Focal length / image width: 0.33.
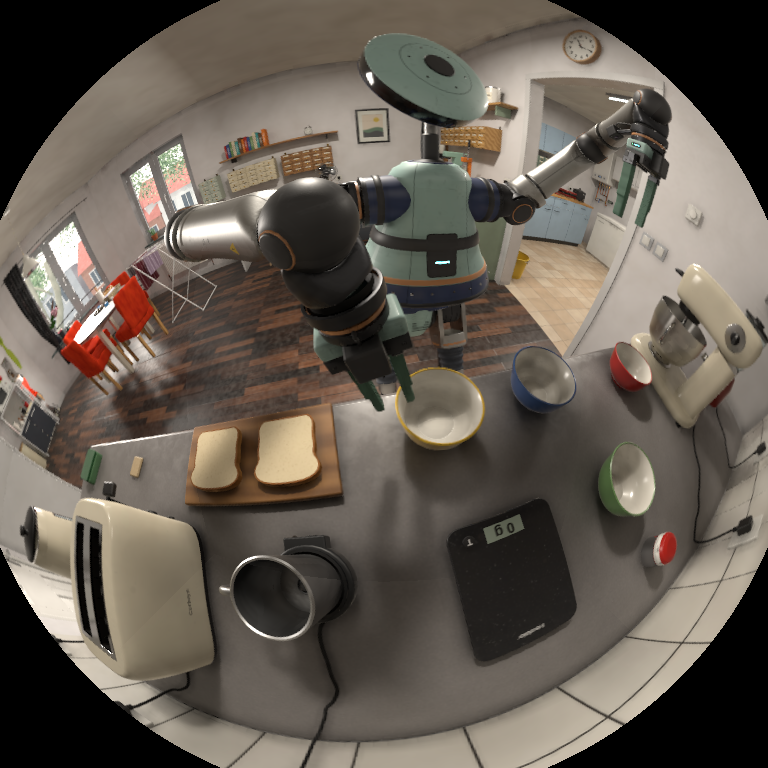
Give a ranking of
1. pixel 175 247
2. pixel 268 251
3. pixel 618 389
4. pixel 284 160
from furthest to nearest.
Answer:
pixel 284 160
pixel 618 389
pixel 175 247
pixel 268 251

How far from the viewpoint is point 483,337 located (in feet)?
5.907

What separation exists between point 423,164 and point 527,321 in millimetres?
1951

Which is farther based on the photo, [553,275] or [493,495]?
[553,275]

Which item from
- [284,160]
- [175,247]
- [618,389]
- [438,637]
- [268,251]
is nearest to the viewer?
[268,251]

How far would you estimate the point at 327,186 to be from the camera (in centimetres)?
11.0

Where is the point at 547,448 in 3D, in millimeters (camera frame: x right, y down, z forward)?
(284, 112, 363)

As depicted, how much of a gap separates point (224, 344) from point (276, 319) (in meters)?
0.538

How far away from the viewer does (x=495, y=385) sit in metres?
0.447

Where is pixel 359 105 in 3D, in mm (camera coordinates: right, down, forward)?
(-300, -3413, 1694)

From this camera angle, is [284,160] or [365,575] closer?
[365,575]

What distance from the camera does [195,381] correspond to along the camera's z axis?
1696 mm

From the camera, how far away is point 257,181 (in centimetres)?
213.8

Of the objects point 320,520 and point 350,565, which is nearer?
point 350,565

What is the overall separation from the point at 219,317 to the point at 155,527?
2.615 m

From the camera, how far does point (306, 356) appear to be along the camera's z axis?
176.6 cm

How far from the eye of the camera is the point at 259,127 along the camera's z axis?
1636 millimetres

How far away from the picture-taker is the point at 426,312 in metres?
0.765

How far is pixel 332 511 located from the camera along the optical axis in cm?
33.0

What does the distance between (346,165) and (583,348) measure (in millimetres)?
3375

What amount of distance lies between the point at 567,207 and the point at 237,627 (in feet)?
16.733

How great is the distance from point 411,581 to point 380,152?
3.873 metres

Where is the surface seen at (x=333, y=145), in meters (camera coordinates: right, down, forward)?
(-0.639, -3.016, 2.116)
